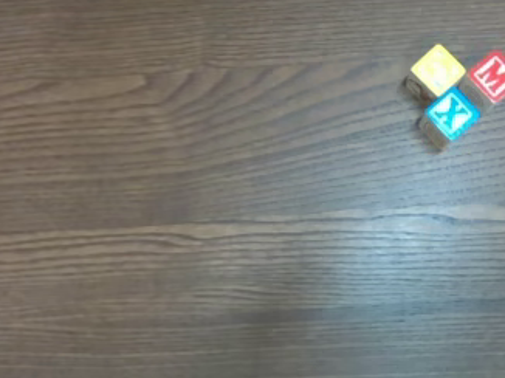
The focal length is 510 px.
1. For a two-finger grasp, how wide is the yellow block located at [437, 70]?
3.0 centimetres.
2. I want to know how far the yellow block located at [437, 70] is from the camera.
36.7 centimetres.
